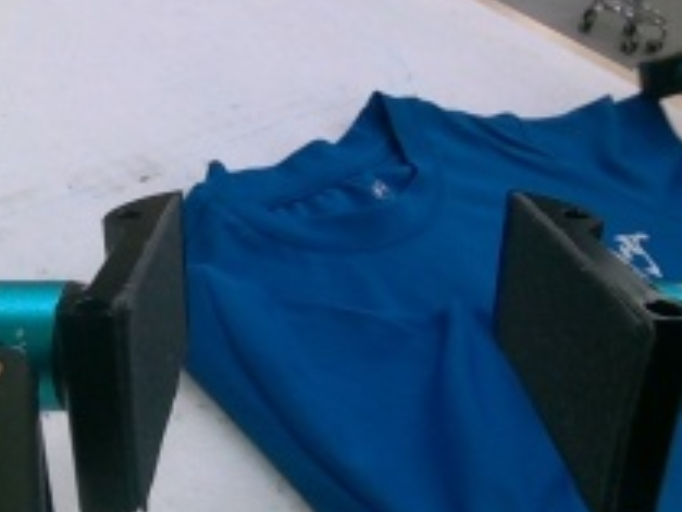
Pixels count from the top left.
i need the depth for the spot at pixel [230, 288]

236 mm

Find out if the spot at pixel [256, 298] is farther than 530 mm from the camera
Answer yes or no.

No

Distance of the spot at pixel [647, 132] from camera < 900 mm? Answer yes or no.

Yes

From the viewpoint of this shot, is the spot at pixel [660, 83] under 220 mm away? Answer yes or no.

No

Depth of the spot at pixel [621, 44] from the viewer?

2938 mm

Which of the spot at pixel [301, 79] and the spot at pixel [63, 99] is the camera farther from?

The spot at pixel [301, 79]

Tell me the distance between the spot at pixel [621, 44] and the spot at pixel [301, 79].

2897 mm

